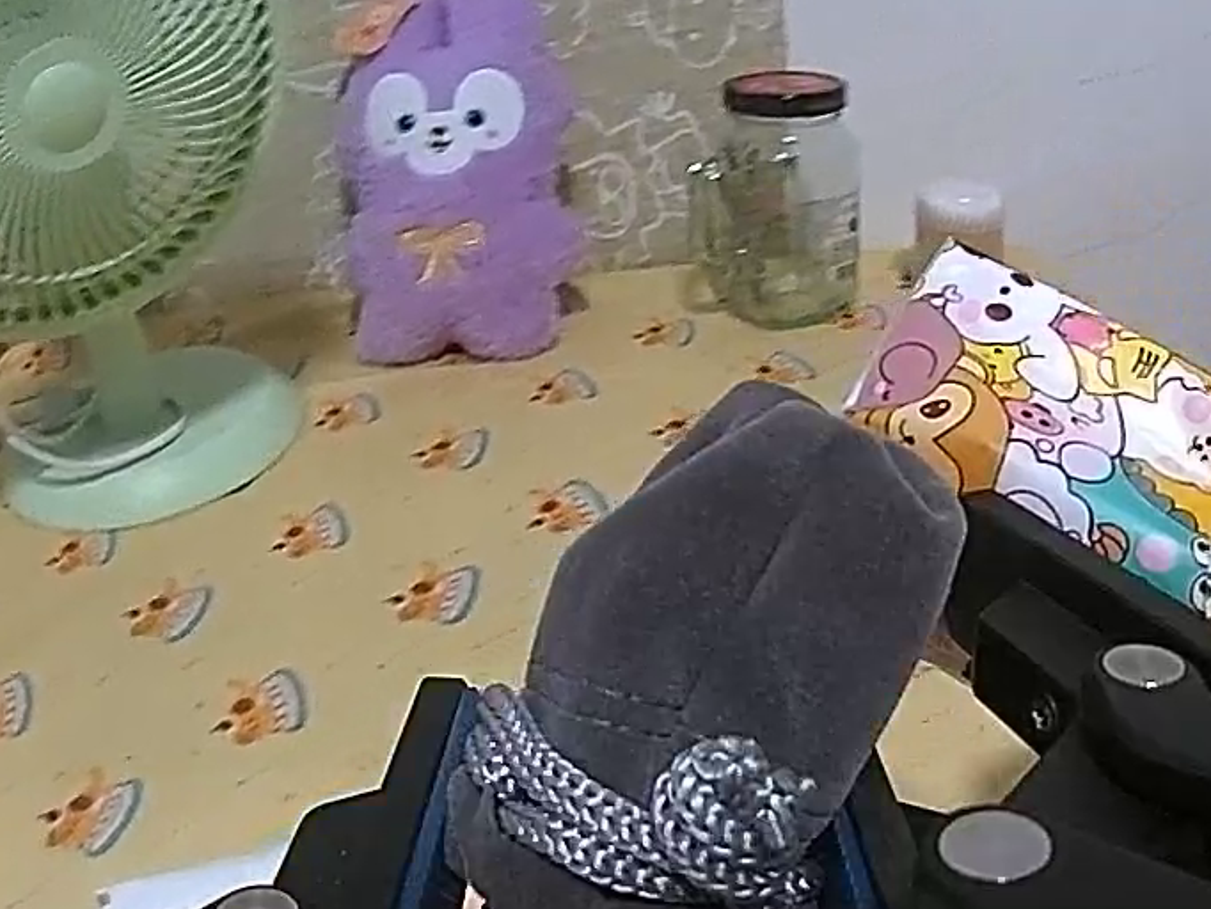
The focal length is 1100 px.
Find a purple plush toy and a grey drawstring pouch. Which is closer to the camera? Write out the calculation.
Purple plush toy: at (451, 119), depth ≈ 58.7 cm
Grey drawstring pouch: at (727, 641), depth ≈ 8.8 cm
Compare the depths: 8.8 < 58.7
Closer: grey drawstring pouch
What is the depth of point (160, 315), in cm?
69.3
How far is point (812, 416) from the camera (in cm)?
9.2
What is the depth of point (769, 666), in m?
0.087
